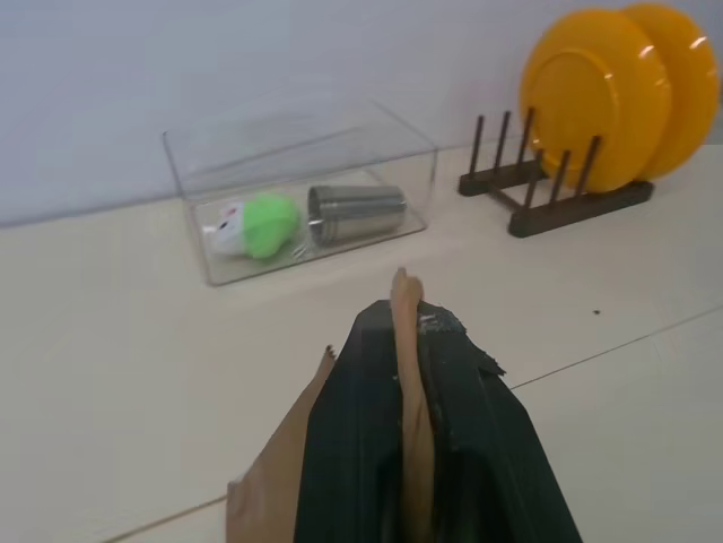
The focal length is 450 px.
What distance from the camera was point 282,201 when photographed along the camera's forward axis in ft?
1.387

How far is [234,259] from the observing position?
0.414 meters

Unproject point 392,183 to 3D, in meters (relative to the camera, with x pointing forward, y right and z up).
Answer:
(0.465, 0.031, 0.096)

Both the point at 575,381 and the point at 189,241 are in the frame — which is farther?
the point at 189,241

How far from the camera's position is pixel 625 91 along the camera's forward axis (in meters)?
0.409

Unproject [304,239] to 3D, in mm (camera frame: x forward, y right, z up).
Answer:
(439, -57, 36)

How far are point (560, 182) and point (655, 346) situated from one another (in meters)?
0.196

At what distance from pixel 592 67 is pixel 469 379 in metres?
0.469

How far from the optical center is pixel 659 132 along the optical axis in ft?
1.353

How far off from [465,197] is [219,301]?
1.033 ft

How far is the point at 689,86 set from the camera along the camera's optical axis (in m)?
0.423

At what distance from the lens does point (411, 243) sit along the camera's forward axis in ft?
1.524

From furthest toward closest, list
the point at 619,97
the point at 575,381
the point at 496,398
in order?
the point at 619,97, the point at 575,381, the point at 496,398

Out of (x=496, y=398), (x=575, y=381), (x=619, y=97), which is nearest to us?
(x=496, y=398)

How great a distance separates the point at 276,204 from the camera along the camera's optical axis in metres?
0.420

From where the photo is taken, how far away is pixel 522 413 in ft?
0.207

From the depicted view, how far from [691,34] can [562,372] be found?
0.351m

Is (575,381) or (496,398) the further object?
(575,381)

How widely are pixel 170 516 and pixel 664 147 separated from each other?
555mm

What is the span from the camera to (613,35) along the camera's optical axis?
403mm

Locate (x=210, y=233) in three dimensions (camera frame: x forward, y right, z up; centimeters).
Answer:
(39.9, -13.7, 3.8)

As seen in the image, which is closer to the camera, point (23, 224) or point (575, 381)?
point (575, 381)

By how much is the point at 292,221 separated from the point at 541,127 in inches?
12.51
